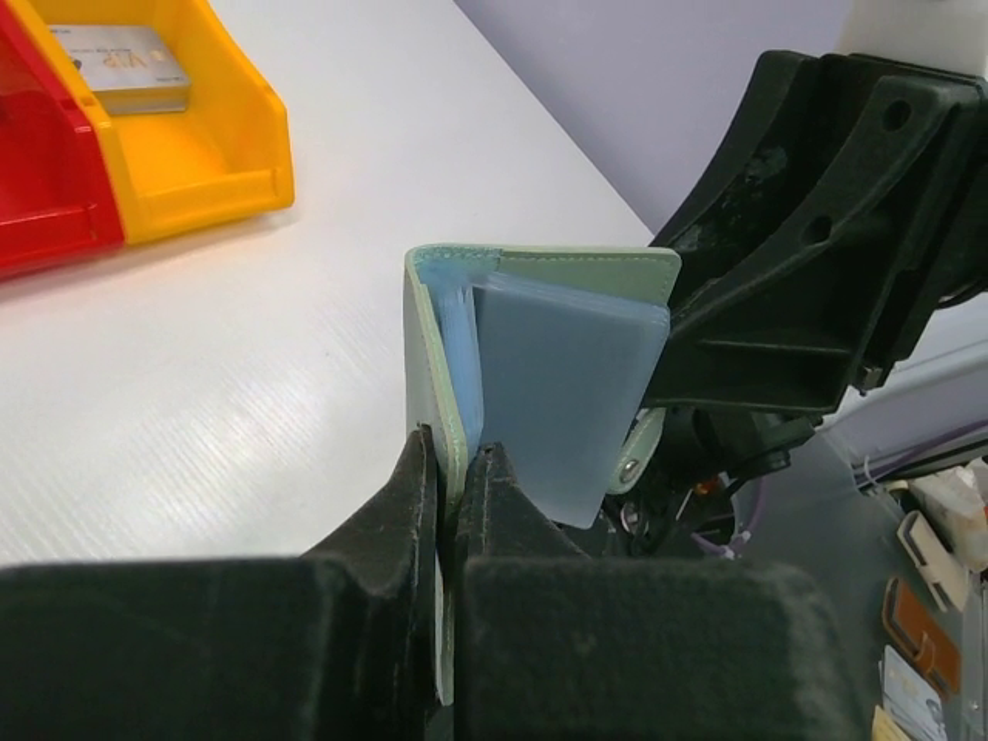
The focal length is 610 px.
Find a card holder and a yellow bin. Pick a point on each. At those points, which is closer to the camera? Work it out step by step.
Card holder: at (914, 632), depth ~ 65.5 cm
Yellow bin: at (235, 139), depth ~ 43.3 cm
Comparison: 43.3 < 65.5
Answer: yellow bin
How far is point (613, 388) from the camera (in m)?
0.193
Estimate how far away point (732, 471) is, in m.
0.493
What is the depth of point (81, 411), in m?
0.330
